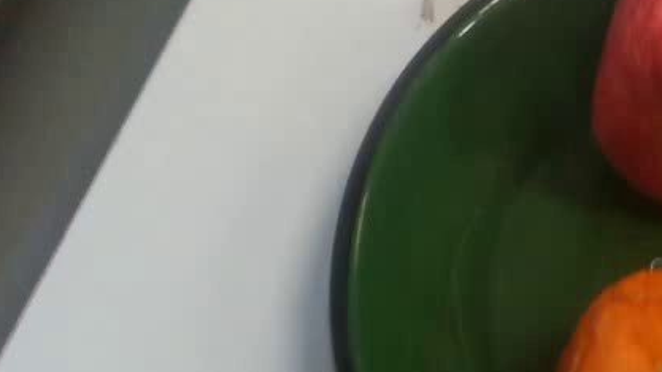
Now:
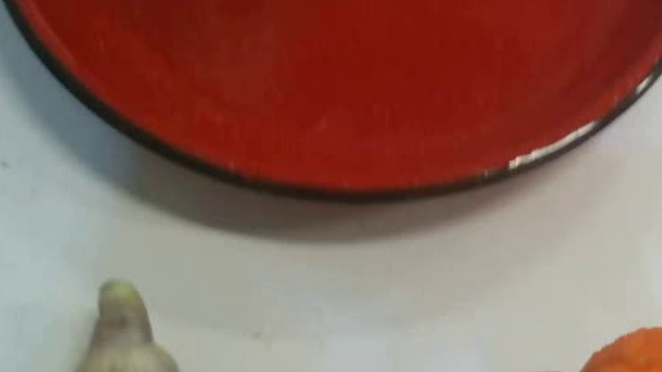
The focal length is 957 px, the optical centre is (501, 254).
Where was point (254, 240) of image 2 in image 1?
out of view
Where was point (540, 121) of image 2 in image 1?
out of view
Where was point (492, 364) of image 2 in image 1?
out of view
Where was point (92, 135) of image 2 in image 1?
out of view
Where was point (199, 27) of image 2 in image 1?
out of view
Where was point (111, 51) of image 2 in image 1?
out of view
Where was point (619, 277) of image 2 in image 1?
out of view
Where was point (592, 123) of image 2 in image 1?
out of view
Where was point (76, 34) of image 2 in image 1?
out of view
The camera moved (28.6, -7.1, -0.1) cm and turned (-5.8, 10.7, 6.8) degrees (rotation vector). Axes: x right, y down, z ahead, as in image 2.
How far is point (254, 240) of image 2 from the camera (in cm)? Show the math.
Same point in image 1: out of view, so can't triangulate
Estimated depth ≈ 31.3 cm
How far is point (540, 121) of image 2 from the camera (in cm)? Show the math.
Same point in image 1: out of view, so can't triangulate
Estimated depth ≈ 32.3 cm
